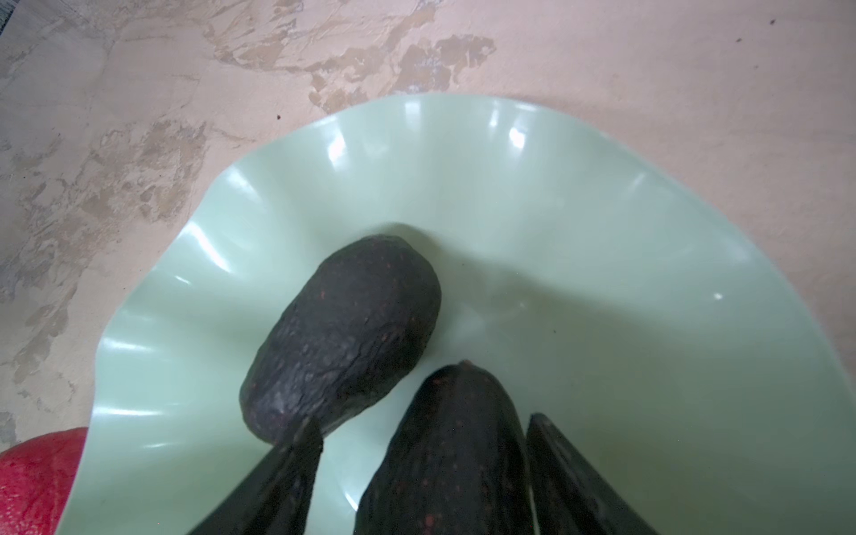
### Moving the fruit bowl at (x=640, y=329) horizontally to reach the avocado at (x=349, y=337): right or left?
left

### Is the avocado too big across to fit between gripper fingers set to 100 mm? Reply YES or NO.
NO

